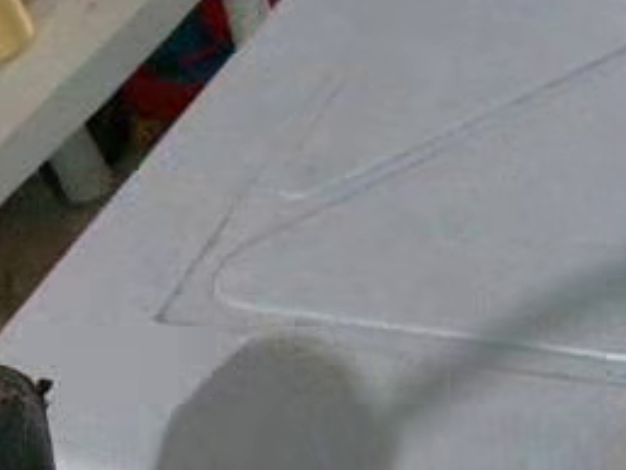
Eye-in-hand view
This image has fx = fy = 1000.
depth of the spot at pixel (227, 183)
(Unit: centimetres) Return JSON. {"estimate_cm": 18.0}
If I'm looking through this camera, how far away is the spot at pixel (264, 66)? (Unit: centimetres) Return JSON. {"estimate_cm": 21.6}
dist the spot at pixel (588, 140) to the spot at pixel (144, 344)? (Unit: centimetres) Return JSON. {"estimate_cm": 8.1}
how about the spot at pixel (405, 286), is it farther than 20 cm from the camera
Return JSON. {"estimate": false}
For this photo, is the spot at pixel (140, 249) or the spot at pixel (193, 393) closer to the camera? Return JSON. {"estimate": "spot at pixel (193, 393)"}
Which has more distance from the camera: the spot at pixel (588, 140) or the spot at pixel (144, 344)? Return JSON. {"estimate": "spot at pixel (588, 140)"}
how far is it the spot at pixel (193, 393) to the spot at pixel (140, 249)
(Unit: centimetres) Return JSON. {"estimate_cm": 4.0}
